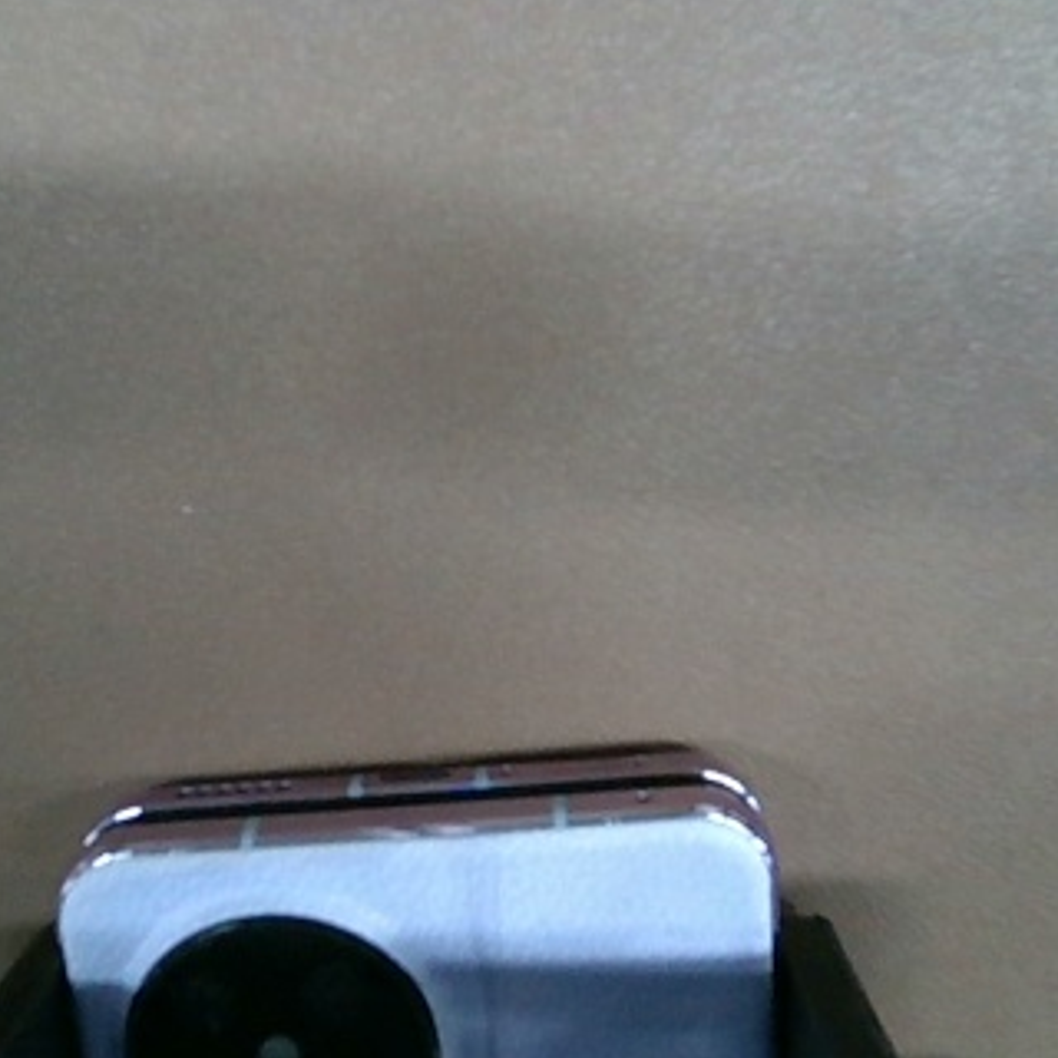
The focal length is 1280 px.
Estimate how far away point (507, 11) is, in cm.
12.3
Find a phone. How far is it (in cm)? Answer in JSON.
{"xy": [444, 1029], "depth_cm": 12.8}
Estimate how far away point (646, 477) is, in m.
0.134
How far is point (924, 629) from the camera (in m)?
0.138
